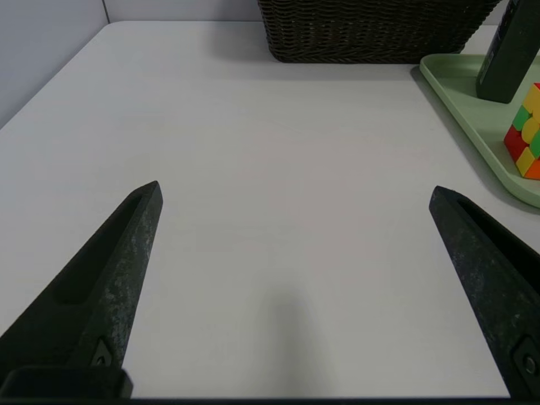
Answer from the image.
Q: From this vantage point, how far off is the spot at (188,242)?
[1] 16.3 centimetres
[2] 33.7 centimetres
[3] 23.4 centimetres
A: 3
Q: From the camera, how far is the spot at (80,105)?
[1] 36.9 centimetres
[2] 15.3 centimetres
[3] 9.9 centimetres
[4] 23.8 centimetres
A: 1
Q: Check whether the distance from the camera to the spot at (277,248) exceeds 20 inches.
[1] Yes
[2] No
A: 2
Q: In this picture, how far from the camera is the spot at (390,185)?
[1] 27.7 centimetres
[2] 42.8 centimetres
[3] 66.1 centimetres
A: 1
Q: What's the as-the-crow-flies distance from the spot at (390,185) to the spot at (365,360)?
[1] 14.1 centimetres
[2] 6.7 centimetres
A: 1
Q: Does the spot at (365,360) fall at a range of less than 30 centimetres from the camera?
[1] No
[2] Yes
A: 2
